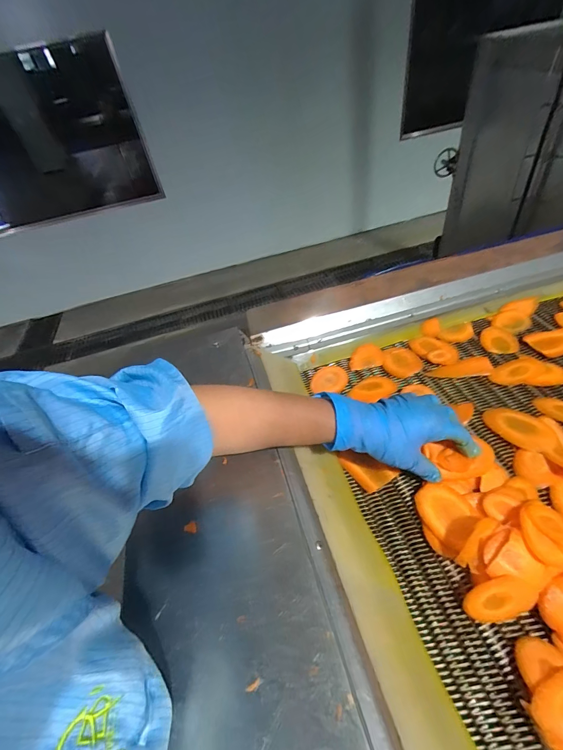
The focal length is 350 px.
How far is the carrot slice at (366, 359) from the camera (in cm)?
55.6
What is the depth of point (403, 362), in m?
0.530
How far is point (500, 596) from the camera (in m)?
0.308
